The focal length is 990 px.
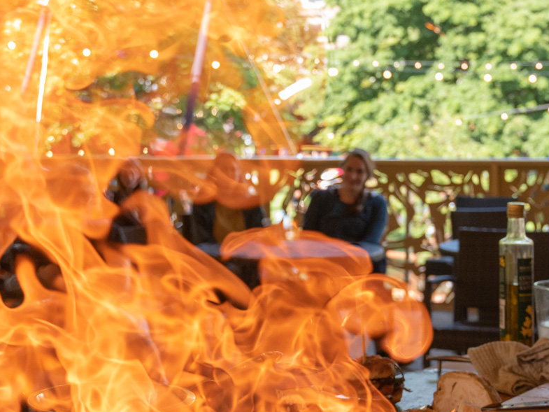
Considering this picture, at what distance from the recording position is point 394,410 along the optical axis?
5.07 feet

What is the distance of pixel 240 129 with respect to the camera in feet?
66.1

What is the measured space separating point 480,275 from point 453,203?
3290mm

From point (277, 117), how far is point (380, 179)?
7308mm

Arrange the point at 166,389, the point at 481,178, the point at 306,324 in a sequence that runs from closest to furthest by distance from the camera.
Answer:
the point at 166,389 → the point at 306,324 → the point at 481,178

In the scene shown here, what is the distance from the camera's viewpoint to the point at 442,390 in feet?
6.14

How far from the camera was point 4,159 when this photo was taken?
235 cm

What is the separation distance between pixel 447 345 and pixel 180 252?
2.30m

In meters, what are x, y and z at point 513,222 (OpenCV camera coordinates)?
(0.53, 0.04, 2.23)

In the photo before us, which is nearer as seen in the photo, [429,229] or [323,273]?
[323,273]

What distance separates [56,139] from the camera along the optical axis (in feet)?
30.3

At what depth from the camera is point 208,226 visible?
7110mm

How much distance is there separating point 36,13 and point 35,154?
89.8 inches

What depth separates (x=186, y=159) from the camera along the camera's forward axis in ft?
35.3

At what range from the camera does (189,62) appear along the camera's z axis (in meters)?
13.5

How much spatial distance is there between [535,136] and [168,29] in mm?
11244

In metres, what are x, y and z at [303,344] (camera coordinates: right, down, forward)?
(0.05, 0.24, 1.72)

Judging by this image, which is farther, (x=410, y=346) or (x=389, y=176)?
(x=389, y=176)

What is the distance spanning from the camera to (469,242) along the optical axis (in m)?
4.86

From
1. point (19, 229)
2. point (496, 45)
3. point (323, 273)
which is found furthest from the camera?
point (496, 45)

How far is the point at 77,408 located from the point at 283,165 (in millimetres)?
8491

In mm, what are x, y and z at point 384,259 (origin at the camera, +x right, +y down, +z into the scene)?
(717, 355, 6505)

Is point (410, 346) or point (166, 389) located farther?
point (410, 346)
